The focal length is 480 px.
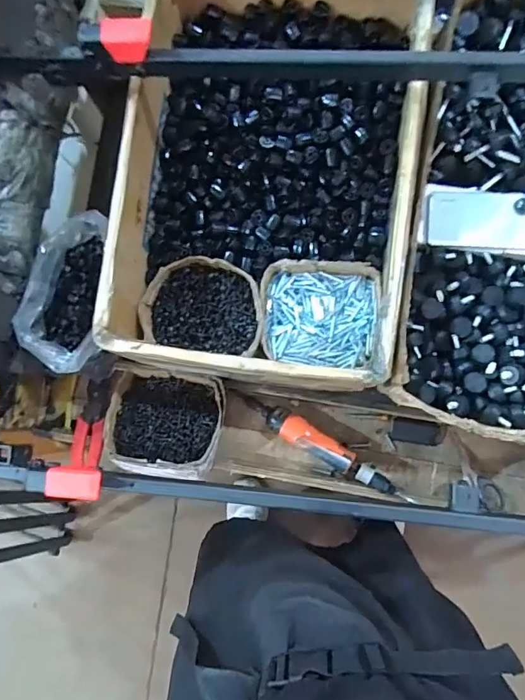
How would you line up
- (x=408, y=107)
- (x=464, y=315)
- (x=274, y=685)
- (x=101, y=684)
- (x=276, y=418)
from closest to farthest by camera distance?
(x=274, y=685) → (x=408, y=107) → (x=464, y=315) → (x=276, y=418) → (x=101, y=684)

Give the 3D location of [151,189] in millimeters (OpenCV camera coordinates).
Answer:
(-153, -221, 667)

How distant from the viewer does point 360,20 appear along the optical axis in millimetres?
670

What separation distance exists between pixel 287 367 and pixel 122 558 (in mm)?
1174

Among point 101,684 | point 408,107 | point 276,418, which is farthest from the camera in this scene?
point 101,684

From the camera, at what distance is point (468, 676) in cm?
35.8

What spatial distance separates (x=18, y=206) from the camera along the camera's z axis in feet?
2.009

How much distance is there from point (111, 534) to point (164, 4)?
129.6 centimetres

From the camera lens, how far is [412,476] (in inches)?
27.72

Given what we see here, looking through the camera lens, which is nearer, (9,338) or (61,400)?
(9,338)

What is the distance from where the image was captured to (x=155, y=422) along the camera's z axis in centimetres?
69.0

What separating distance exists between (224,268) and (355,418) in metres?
0.302

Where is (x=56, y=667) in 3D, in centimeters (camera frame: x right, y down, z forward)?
(-60.0, 92.5, 134.9)

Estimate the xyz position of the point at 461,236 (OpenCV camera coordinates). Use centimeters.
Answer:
(26.2, -14.9, 63.1)

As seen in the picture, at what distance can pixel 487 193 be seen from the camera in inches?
24.85

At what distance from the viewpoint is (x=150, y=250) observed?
670mm

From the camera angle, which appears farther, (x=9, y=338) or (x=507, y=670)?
(x=9, y=338)

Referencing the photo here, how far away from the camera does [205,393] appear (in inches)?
27.21

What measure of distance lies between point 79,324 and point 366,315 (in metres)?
0.399

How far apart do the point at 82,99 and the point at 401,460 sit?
2.834 feet

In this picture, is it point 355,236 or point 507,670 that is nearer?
point 507,670

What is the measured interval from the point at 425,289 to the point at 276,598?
41.4cm

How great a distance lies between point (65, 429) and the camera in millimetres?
753
